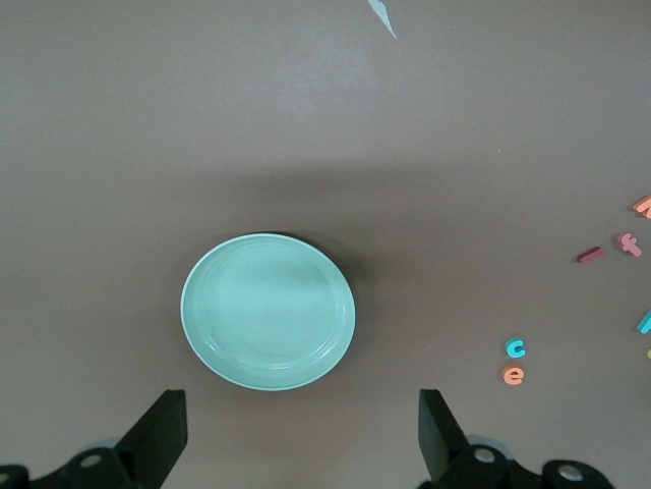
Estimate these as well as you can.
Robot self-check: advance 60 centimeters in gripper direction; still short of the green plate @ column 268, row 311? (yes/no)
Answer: No.
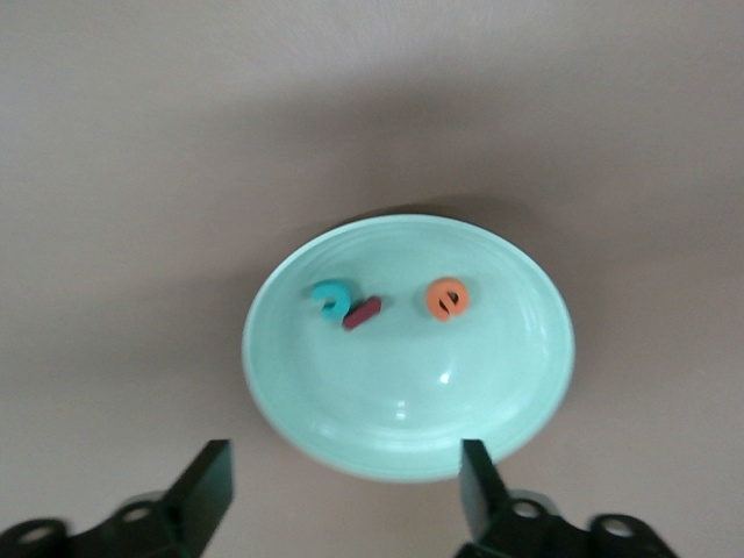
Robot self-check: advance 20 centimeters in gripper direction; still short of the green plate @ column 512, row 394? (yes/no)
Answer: No.
